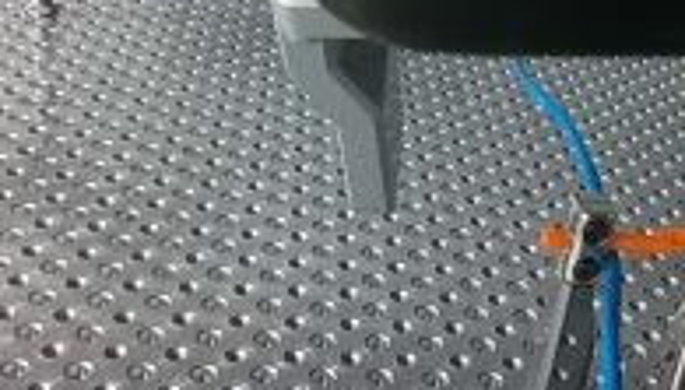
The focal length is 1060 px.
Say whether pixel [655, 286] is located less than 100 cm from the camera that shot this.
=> Yes.
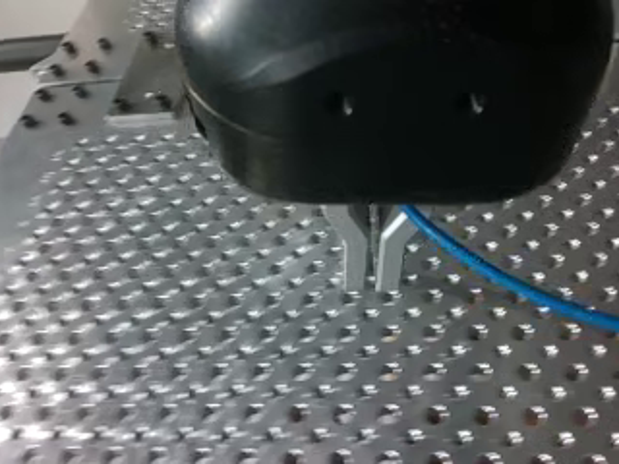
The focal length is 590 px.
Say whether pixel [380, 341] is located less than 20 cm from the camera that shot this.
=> No.
